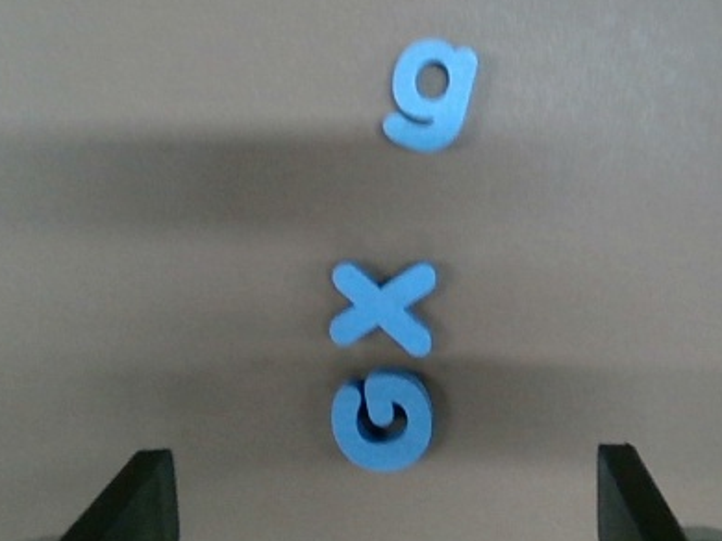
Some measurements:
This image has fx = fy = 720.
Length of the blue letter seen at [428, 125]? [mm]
At its longest, the blue letter seen at [428, 125] measures roughly 33 mm.
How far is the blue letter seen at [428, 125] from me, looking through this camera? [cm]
The blue letter seen at [428, 125] sits 21.2 cm from the camera.
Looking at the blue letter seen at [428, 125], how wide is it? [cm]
The span of the blue letter seen at [428, 125] from edge to edge is 2.2 cm.
